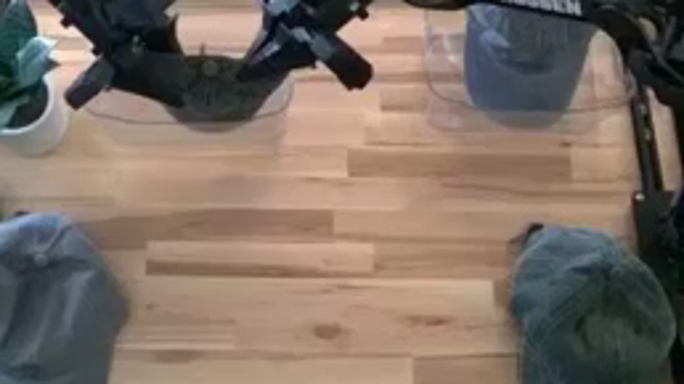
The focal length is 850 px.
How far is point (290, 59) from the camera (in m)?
0.876
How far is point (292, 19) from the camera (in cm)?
88.1
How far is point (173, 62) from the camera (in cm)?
88.6
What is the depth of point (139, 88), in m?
0.862
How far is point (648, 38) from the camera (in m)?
0.717
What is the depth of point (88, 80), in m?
0.782
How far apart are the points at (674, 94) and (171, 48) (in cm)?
48.3
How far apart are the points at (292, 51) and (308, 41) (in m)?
0.031
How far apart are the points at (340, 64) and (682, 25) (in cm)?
30.7
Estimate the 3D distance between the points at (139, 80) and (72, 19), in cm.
8.8
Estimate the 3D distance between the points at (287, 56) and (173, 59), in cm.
11.9
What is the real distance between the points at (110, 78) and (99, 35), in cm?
6.2
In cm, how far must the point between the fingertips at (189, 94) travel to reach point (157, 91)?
3.7
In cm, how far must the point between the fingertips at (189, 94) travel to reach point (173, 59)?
4.0
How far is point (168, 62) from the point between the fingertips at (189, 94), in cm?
4.1
